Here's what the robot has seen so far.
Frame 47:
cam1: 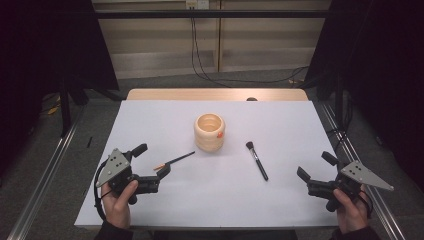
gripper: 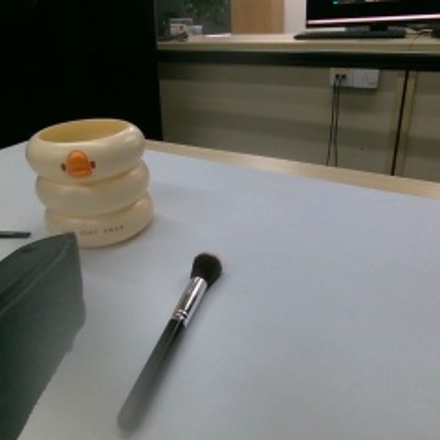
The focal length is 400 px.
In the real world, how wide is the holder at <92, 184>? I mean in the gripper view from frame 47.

98 mm.

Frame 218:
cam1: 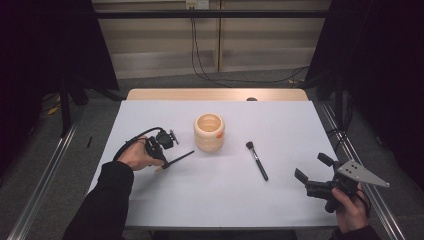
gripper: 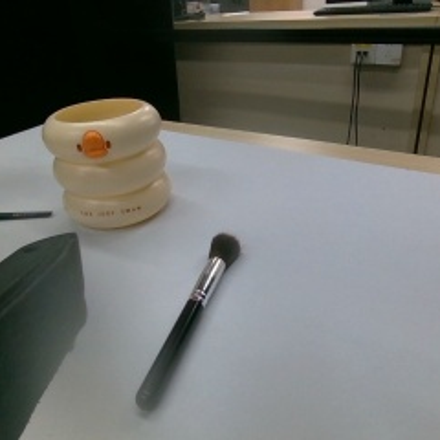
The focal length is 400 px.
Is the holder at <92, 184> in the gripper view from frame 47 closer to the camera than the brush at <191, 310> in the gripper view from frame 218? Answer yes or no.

No.

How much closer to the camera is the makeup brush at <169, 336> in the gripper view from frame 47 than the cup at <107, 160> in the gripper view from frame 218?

73 mm.

